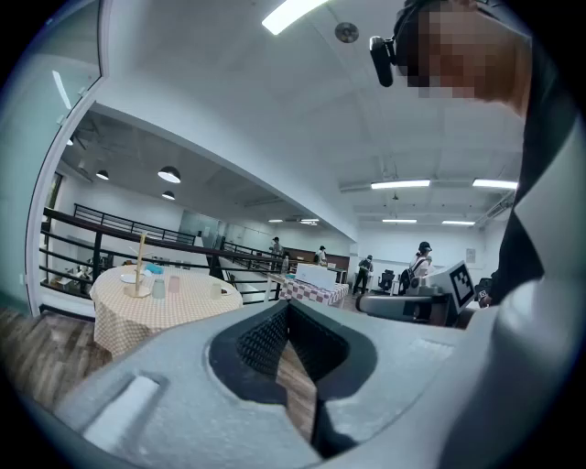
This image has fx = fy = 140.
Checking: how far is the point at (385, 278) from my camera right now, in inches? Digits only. 186.0
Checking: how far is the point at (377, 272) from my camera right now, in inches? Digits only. 209.2
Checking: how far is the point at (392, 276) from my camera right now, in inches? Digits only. 179.9
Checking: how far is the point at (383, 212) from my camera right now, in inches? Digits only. 200.2
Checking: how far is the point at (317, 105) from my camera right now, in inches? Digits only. 77.4
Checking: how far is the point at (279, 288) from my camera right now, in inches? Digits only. 99.5
